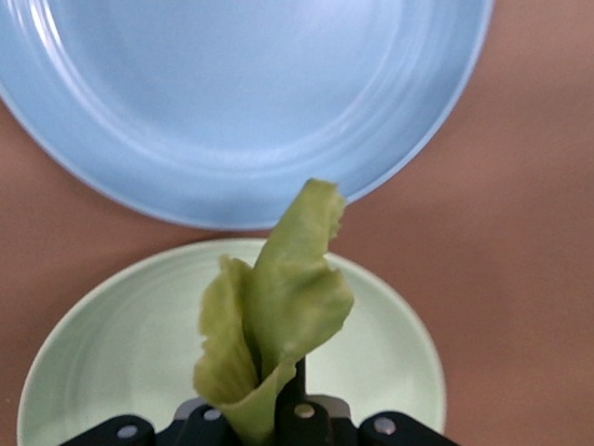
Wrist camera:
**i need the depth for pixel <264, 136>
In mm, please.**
207

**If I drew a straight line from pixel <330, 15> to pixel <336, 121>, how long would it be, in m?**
0.044

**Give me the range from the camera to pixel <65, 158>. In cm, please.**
18.1

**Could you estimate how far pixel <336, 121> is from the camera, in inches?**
8.1

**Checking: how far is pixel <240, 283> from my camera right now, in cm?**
14.0

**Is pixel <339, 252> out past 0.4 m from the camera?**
Nope.

